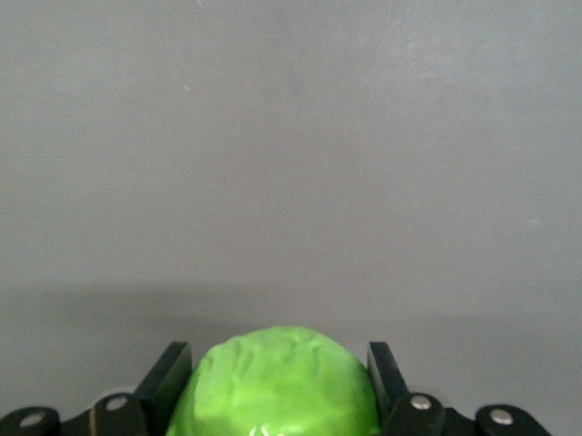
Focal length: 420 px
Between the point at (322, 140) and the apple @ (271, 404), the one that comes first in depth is the apple @ (271, 404).
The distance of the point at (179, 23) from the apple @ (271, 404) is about 0.296 meters.
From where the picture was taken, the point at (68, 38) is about 0.318 meters away.
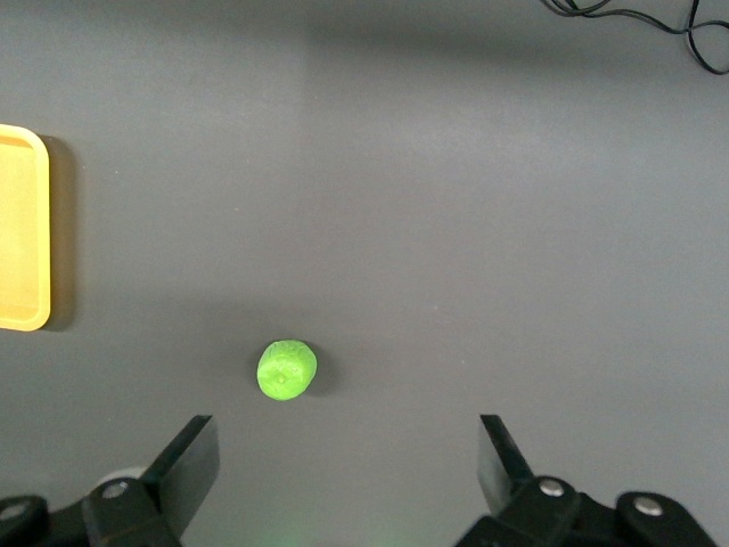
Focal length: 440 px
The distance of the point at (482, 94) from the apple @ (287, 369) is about 0.415 meters.
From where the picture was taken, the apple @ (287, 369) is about 0.540 meters away.
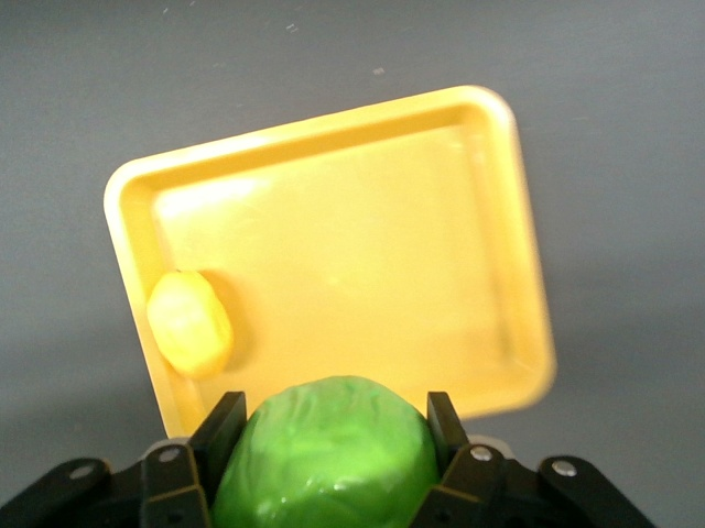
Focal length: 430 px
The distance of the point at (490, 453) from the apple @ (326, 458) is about 0.042 meters.
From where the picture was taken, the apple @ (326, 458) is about 0.109 meters away.
